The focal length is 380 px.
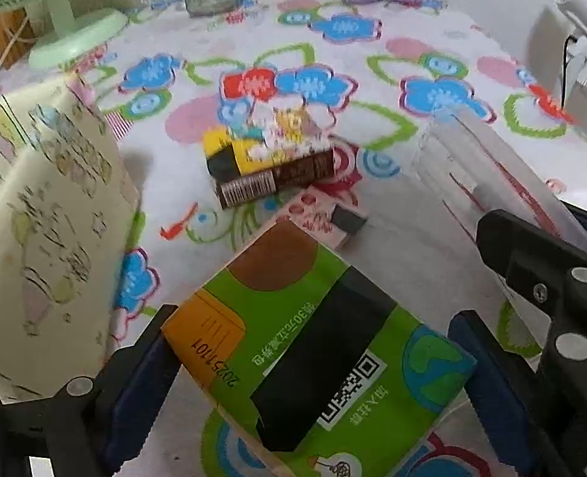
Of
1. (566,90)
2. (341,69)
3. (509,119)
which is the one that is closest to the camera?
(509,119)

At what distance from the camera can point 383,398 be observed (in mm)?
90

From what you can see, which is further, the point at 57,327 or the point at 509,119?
the point at 509,119

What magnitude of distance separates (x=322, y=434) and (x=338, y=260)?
50 millimetres

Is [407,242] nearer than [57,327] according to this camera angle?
No

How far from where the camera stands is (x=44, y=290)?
0.124 meters

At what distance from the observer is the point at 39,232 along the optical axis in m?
0.124

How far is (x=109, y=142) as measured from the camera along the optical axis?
0.189m

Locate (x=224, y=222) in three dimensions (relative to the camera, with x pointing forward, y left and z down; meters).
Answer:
(0.220, 0.040, -0.009)

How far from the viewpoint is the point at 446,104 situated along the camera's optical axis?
275 mm

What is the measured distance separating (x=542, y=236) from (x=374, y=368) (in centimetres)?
5.7

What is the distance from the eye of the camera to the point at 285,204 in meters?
0.225

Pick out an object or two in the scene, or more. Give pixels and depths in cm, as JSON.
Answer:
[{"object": "green tissue pack", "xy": [312, 369], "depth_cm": 9.6}, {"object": "cream fabric box", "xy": [5, 220], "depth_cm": 10.5}, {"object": "flowered tablecloth", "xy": [435, 54], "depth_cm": 33.0}]

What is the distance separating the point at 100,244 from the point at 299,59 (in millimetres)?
259

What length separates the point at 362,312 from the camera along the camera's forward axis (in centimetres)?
10.1

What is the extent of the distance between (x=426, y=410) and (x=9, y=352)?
0.425 feet

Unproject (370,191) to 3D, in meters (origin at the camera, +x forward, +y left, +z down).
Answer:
(0.225, -0.047, -0.028)

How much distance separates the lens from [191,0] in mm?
417
